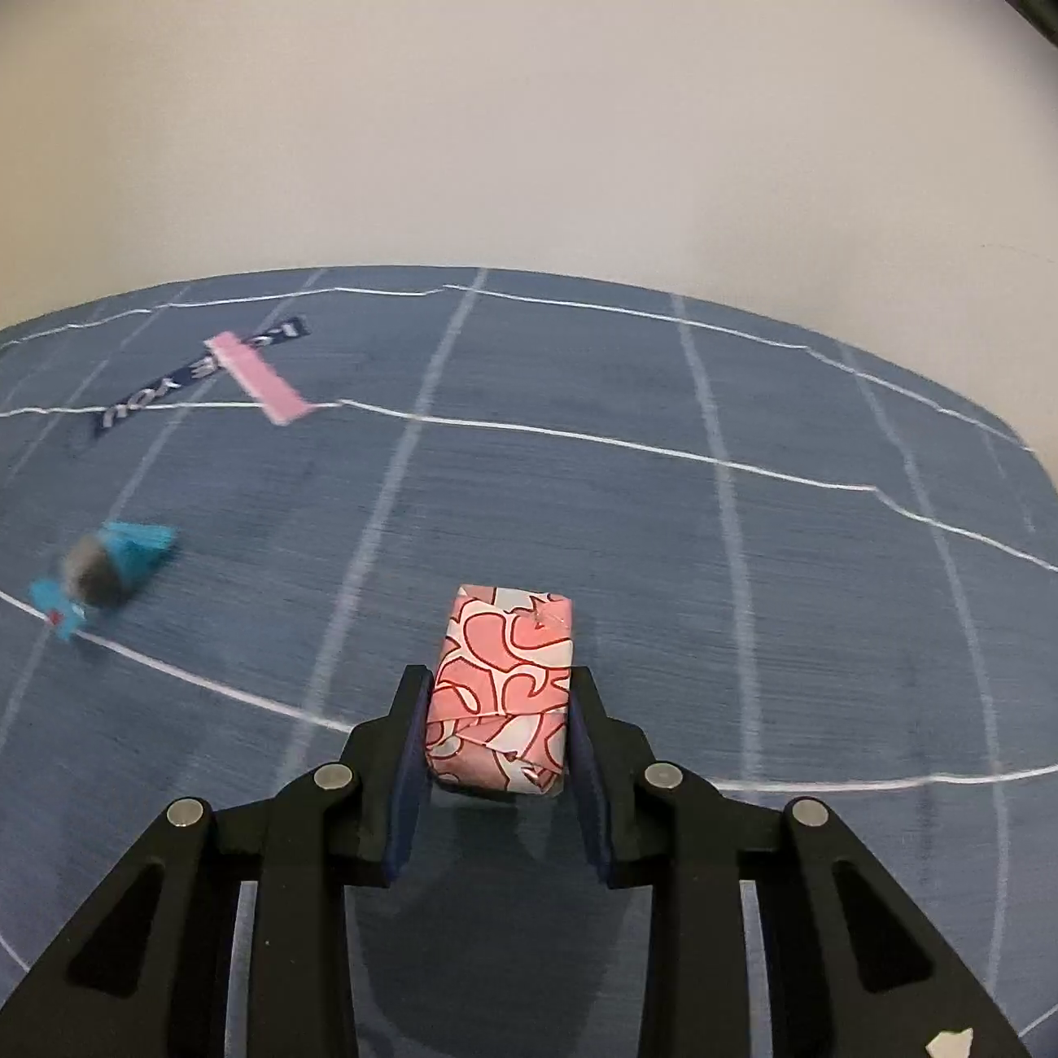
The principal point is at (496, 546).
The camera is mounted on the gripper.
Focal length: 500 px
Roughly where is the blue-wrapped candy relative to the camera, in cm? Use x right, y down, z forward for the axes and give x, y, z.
(-12.9, 0.7, 12.6)
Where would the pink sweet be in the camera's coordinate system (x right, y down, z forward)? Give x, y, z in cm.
(0.3, 2.9, 10.7)
